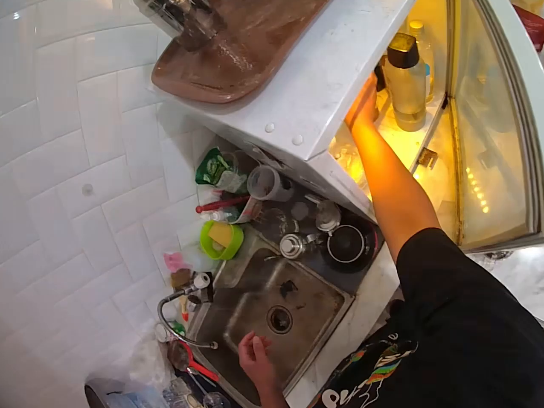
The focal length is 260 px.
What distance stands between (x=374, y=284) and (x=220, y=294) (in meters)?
0.538

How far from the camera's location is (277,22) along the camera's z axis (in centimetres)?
27.7

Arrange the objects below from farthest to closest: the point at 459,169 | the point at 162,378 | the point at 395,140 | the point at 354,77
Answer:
1. the point at 162,378
2. the point at 395,140
3. the point at 459,169
4. the point at 354,77

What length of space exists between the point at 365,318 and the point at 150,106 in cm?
73.4

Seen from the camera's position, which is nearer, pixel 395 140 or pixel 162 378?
pixel 395 140

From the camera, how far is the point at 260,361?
483 millimetres

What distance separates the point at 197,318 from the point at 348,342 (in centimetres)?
55.9

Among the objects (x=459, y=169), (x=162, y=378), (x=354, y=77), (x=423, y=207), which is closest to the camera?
(x=354, y=77)

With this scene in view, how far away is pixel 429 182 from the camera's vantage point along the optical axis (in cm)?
58.9

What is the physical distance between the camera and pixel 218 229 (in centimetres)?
86.5

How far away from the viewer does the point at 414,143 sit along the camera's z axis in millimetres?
568

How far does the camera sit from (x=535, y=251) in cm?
37.2

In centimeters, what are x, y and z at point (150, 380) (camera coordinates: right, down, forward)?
(-46.0, 60.3, 69.5)

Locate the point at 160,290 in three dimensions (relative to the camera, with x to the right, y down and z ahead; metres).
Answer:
(-0.403, 0.299, 0.832)

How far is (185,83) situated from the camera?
0.326 m

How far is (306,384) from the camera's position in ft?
2.061

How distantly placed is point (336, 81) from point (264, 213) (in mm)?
563

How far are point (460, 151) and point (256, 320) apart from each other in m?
0.906

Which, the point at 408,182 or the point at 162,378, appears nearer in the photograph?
the point at 408,182

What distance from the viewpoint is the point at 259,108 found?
0.846 ft

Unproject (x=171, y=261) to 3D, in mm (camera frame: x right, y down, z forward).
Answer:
(-293, 163, 704)

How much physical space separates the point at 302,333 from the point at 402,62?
0.903 metres

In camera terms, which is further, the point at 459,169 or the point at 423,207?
the point at 459,169
